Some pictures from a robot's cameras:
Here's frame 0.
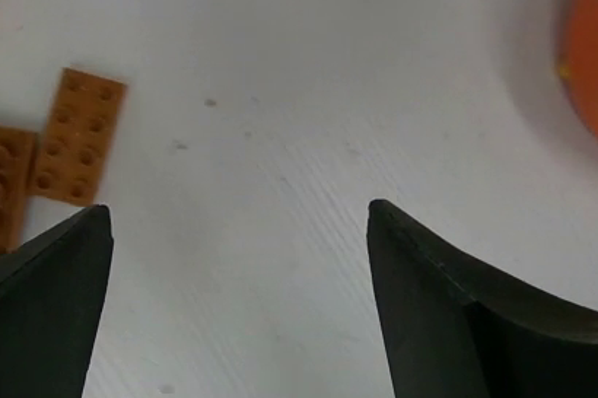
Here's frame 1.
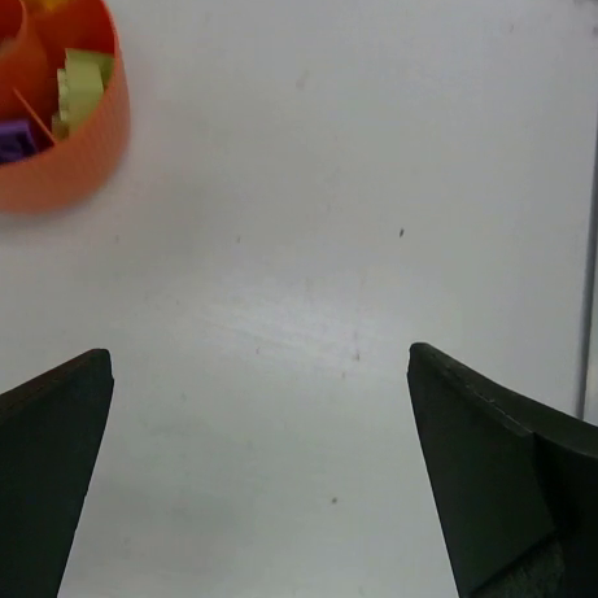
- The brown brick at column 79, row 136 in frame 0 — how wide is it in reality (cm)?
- 3.2 centimetres
